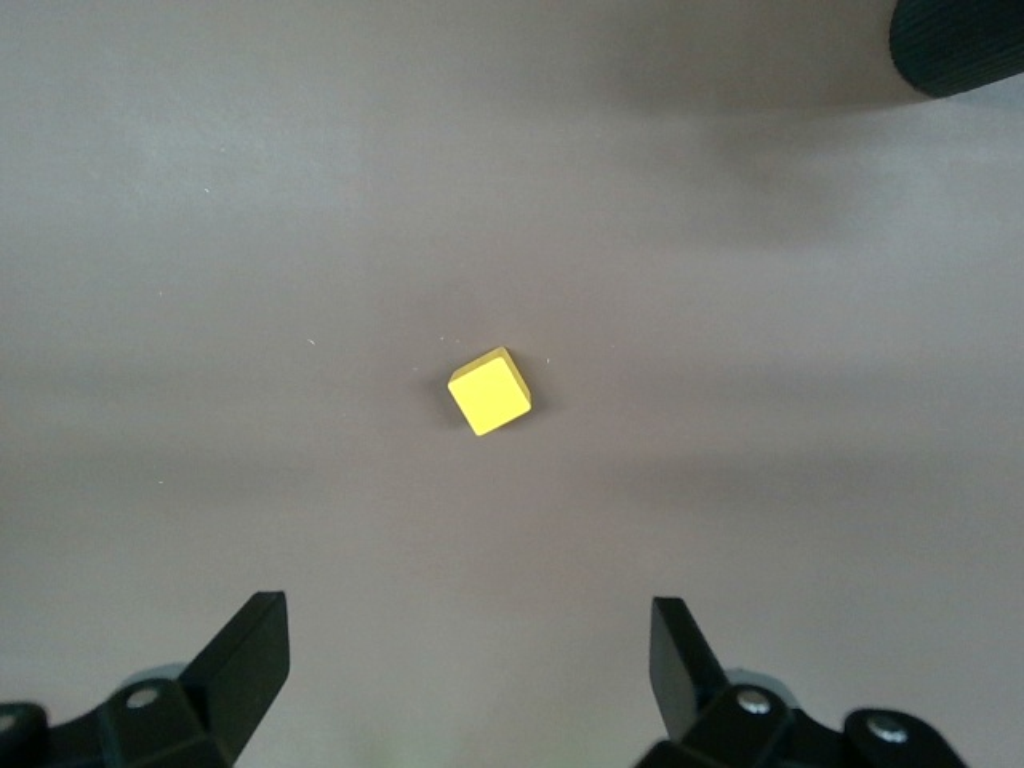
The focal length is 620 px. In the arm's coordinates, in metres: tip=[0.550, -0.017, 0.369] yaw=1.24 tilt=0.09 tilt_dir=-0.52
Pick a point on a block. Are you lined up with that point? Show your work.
Block: pixel (488, 391)
Spot straight below the gripper: (504, 380)
Offset right in the picture ≈ -0.013 m
Offset up in the picture ≈ -0.009 m
Picture right, in the arm's axes = (cos(yaw), sin(yaw)) = (cos(1.24), sin(1.24)) = (0.325, 0.946)
Picture up, in the arm's axes = (-sin(yaw), cos(yaw)) = (-0.946, 0.325)
Move = offset right × picture right + offset up × picture up = -0.013 × (0.325, 0.946) + (-0.009) × (-0.946, 0.325) = (0.004, -0.015) m
Target = tip + move = (0.550, -0.017) + (0.004, -0.015) = (0.554, -0.032) m
Distance to move = √(0.004² + (-0.015)²) = 0.016 m
Lined up (within 0.02 m)? 0.016 < 0.02, so yes
